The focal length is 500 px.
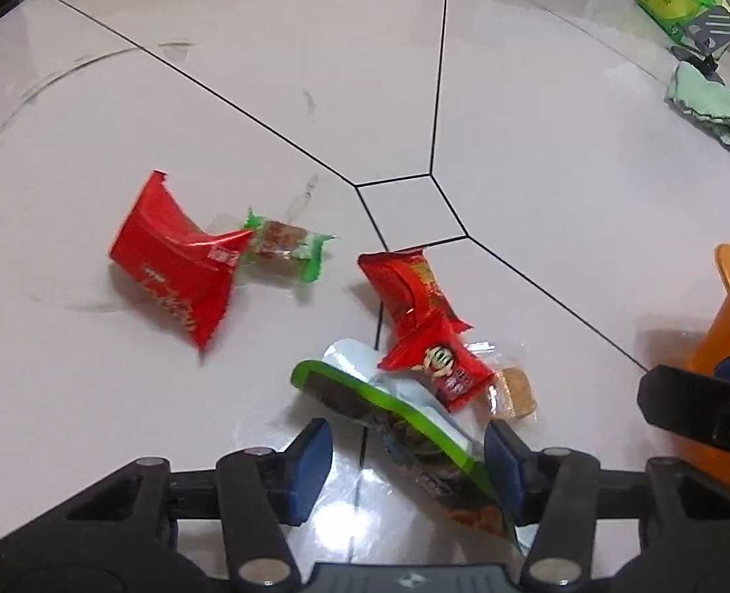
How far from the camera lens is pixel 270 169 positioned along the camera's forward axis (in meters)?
0.248

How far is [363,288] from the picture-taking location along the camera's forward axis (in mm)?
220

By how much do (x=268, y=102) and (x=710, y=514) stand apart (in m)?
0.288

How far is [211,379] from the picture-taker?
18.6cm

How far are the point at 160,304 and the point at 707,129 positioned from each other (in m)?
0.497

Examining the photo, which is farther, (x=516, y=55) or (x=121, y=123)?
(x=516, y=55)

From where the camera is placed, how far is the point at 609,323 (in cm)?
23.4

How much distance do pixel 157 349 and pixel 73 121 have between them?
0.166 m

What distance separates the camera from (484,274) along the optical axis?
0.236 metres

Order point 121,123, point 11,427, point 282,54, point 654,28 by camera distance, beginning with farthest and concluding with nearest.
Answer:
point 654,28 → point 282,54 → point 121,123 → point 11,427

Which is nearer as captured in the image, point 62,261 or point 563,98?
point 62,261

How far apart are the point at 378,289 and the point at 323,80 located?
16.9 centimetres

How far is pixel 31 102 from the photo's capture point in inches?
9.91

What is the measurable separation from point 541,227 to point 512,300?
58mm

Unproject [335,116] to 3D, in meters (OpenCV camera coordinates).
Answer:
(-0.019, -0.106, 0.279)

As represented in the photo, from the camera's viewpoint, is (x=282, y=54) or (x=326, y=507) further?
(x=282, y=54)

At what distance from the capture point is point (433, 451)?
15.3 cm

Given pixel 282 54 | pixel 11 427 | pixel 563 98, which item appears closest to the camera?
pixel 11 427

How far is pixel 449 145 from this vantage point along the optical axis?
0.283 m

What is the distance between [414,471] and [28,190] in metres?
0.236

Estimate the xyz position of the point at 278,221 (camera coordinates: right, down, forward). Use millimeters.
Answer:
(-38, -32, 211)

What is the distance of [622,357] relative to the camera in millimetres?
225

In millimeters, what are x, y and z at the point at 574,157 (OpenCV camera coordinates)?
(139, -95, 304)
